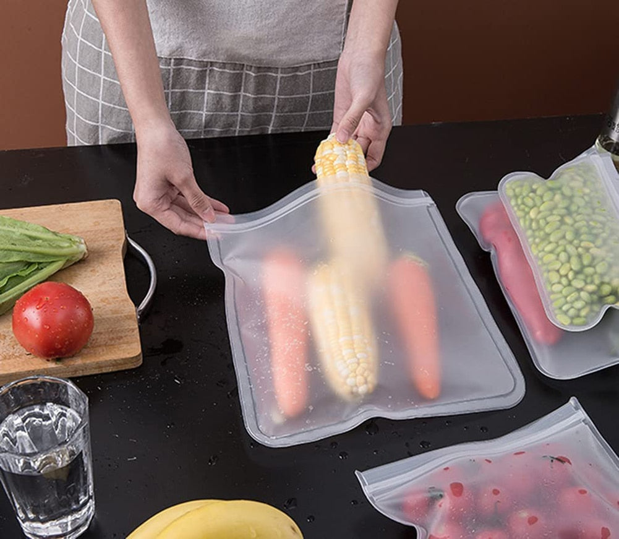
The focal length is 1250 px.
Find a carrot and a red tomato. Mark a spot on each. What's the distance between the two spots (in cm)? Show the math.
Carrot: pixel (286, 328), depth: about 116.2 cm
Red tomato: pixel (52, 320), depth: about 112.2 cm
Offset in the image plane: about 21.0 cm
Depth offset = 116.2 - 112.2 = 4.0 cm
Total distance = sqrt(offset in the image plane^2 + depth offset^2) = sqrt(21.0^2 + 4.0^2) = 21.4 cm
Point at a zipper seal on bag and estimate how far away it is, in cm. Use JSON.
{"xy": [478, 447], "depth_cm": 106.5}
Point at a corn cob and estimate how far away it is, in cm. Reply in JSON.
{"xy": [350, 209], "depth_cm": 123.1}
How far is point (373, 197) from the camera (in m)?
1.250
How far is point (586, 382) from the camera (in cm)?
117.0
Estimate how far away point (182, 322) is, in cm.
120.7
